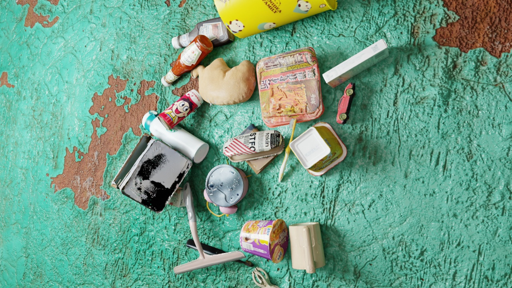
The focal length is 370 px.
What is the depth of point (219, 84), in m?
1.001
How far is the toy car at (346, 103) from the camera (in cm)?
91.2
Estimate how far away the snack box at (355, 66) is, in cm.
88.8
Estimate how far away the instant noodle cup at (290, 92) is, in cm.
95.3
